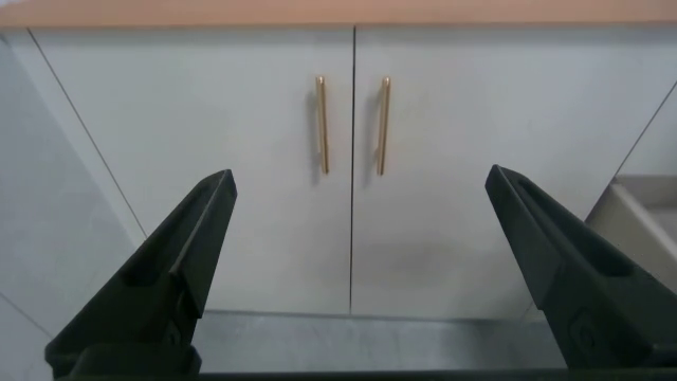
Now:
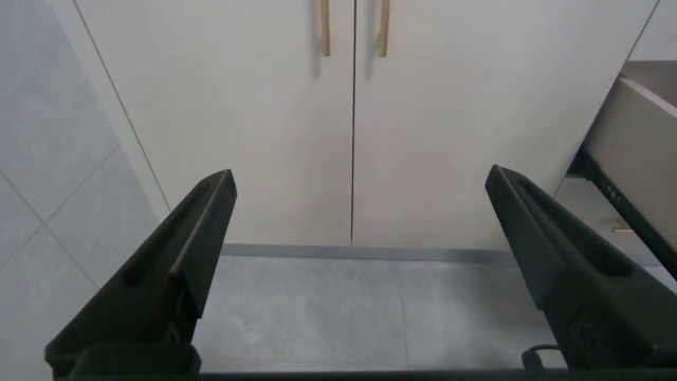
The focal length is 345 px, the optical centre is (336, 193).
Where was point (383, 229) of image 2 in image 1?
[381, 299]
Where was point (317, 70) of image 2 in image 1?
[316, 179]
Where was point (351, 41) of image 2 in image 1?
[349, 157]
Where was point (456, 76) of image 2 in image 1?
[452, 185]
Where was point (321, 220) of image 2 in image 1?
[320, 293]
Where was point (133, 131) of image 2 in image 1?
[136, 223]
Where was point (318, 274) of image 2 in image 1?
[318, 333]
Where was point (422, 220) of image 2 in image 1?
[420, 293]
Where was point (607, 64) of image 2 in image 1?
[599, 175]
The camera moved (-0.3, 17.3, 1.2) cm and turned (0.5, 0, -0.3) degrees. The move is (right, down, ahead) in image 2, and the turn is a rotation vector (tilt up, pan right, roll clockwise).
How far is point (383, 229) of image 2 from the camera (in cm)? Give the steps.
Same point in image 1: (381, 299)
Lens distortion: small
Corrected for the turn = (381, 299) rotated by (-0.5, 0, 0.3) degrees = (381, 303)
Shift in y = 303 - 229 = 74 px
Pixels from centre = 303 - 193 = 110 px
Depth = (focal length × move down - pixels from centre × move ahead) / shift = (345 × 17.3 - 110 × 1.2) / 74 = (5968.5 - 132) / 74 = 5836.5 / 74 = 78.9 cm
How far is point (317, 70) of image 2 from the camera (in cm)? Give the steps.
Same point in image 1: (316, 179)
Lens distortion: small
Corrected for the turn = (316, 179) rotated by (-0.5, 0, 0.3) degrees = (316, 182)
Shift in y = 182 - 70 = 112 px
Pixels from centre = 182 - 193 = -11 px
Depth = (focal length × move down - pixels from centre × move ahead) / shift = (345 × 17.3 - (-11) × 1.2) / 112 = (5968.5 - (-13.2)) / 112 = 5981.7 / 112 = 53.4 cm
